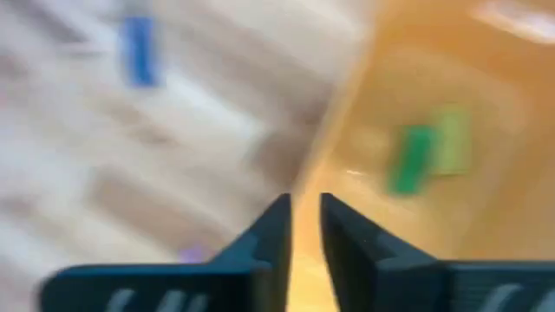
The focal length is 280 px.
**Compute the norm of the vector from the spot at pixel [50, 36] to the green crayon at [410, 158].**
About 29.3 centimeters

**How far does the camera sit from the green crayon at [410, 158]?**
About 20.5 centimeters

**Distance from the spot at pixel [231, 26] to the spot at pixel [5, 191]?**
About 23.8 centimeters

